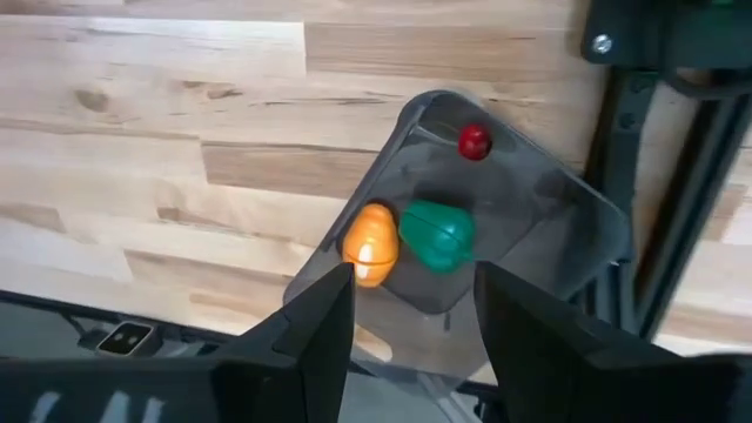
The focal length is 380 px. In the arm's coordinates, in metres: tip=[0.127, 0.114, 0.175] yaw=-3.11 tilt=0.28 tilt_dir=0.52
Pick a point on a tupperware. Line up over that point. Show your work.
Tupperware: at (535, 200)
Where the gripper would land: (464, 117)
Error right in the picture ≈ 0.057 m
Error up in the picture ≈ -0.058 m
Picture right, in the arm's axes = (cos(yaw), sin(yaw)) = (cos(-3.11), sin(-3.11)) = (-1.000, -0.032)
Picture up, in the arm's axes = (-sin(yaw), cos(yaw)) = (0.032, -1.000)
Move = error right × picture right + error up × picture up = 0.057 × (-1.000, -0.032) + (-0.058) × (0.032, -1.000) = (-0.059, 0.056) m
Target = tip + move = (0.127, 0.114) + (-0.059, 0.056) = (0.068, 0.170) m
Distance to move = √((-0.059)² + 0.056²) = 0.081 m
Lined up already (within 0.02 m)? 0.081 ≥ 0.02, so no
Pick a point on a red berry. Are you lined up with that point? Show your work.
Red berry: at (472, 141)
Where the gripper would land: (464, 117)
Error right in the picture ≈ 0.008 m
Error up in the picture ≈ -0.010 m
Picture right, in the arm's axes = (cos(yaw), sin(yaw)) = (cos(-3.11), sin(-3.11)) = (-1.000, -0.032)
Picture up, in the arm's axes = (-sin(yaw), cos(yaw)) = (0.032, -1.000)
Move = error right × picture right + error up × picture up = 0.008 × (-1.000, -0.032) + (-0.010) × (0.032, -1.000) = (-0.008, 0.010) m
Target = tip + move = (0.127, 0.114) + (-0.008, 0.010) = (0.119, 0.124) m
Distance to move = √((-0.008)² + 0.010²) = 0.013 m
Lined up (within 0.02 m)? 0.013 < 0.02, so yes
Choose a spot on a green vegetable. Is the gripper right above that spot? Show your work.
Green vegetable: at (437, 236)
Where the gripper would land: (464, 117)
Error right in the picture ≈ -0.009 m
Error up in the picture ≈ -0.072 m
Picture right, in the arm's axes = (cos(yaw), sin(yaw)) = (cos(-3.11), sin(-3.11)) = (-1.000, -0.032)
Picture up, in the arm's axes = (-sin(yaw), cos(yaw)) = (0.032, -1.000)
Move = error right × picture right + error up × picture up = -0.009 × (-1.000, -0.032) + (-0.072) × (0.032, -1.000) = (0.007, 0.072) m
Target = tip + move = (0.127, 0.114) + (0.007, 0.072) = (0.134, 0.186) m
Distance to move = √(0.007² + 0.072²) = 0.072 m
Lined up (within 0.02 m)? 0.072 ≥ 0.02, so no
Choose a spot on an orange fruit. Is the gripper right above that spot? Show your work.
Orange fruit: at (370, 246)
Where the gripper would land: (464, 117)
Error right in the picture ≈ -0.060 m
Error up in the picture ≈ -0.093 m
Picture right, in the arm's axes = (cos(yaw), sin(yaw)) = (cos(-3.11), sin(-3.11)) = (-1.000, -0.032)
Picture up, in the arm's axes = (-sin(yaw), cos(yaw)) = (0.032, -1.000)
Move = error right × picture right + error up × picture up = -0.060 × (-1.000, -0.032) + (-0.093) × (0.032, -1.000) = (0.057, 0.095) m
Target = tip + move = (0.127, 0.114) + (0.057, 0.095) = (0.184, 0.209) m
Distance to move = √(0.057² + 0.095²) = 0.111 m
Lined up (within 0.02 m)? 0.111 ≥ 0.02, so no
